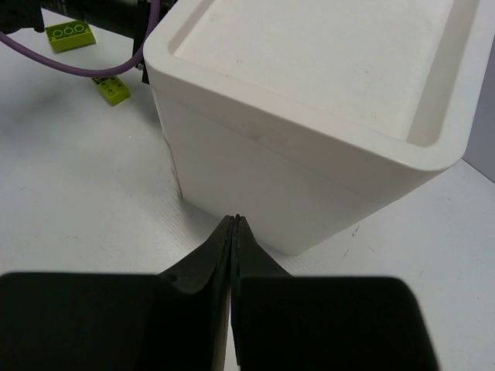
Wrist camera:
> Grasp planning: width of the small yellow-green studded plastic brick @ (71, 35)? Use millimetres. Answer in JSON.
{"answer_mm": 42}
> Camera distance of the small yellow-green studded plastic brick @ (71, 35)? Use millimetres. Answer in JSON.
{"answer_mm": 468}
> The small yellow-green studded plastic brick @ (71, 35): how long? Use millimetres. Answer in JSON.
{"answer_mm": 64}
